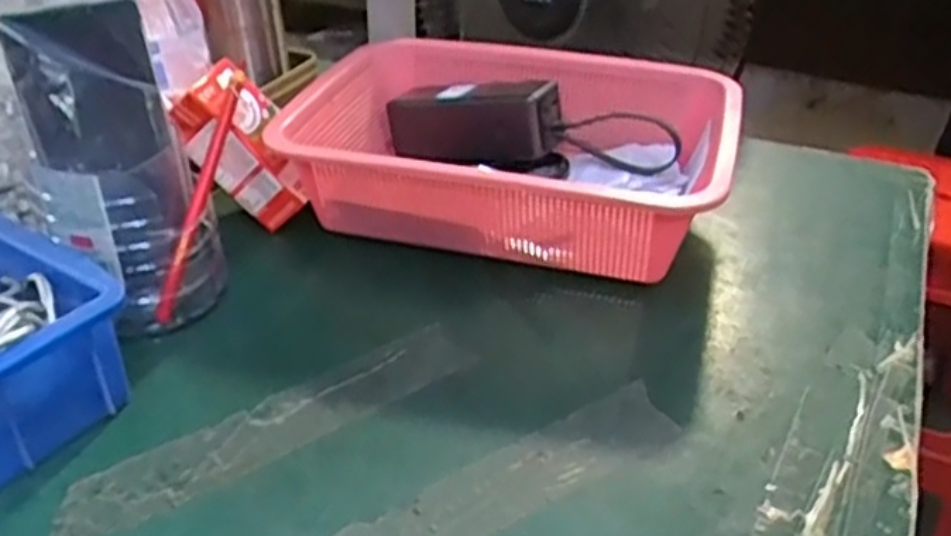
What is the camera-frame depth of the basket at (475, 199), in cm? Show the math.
Edges: (272, 121), (729, 196)
Real size parallel to the image plane ≈ 33.7 cm
Size in the image = sqrt((729 - 272)^2 + (196 - 121)^2) = 463 px
Focal length ≈ 860 px
Distance from the camera = focal length * real size / size in the image = 860 * 33.7 / 463 = 62.6 cm
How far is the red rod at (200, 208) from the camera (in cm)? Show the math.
Edges: (242, 70), (160, 324)
Real size parallel to the image plane ≈ 16.1 cm
Size in the image = sqrt((242 - 160)^2 + (324 - 70)^2) = 267 px
Distance from the camera = focal length * real size / size in the image = 860 * 16.1 / 267 = 51.9 cm
